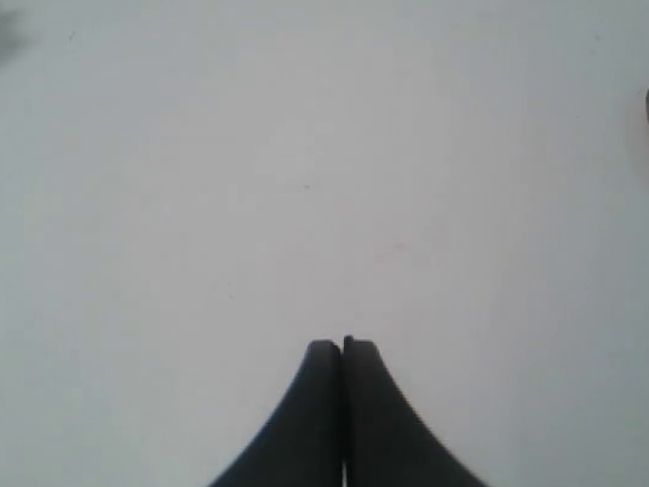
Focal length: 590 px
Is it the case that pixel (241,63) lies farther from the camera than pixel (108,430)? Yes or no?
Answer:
yes
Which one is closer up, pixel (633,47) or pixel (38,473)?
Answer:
pixel (38,473)
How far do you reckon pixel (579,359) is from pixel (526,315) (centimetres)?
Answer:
3.0 centimetres
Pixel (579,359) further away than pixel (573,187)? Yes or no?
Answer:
no
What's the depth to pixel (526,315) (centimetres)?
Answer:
28.5 centimetres
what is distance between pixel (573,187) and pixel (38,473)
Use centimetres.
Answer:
29.8 centimetres
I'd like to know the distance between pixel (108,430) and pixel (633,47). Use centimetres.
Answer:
36.6 centimetres
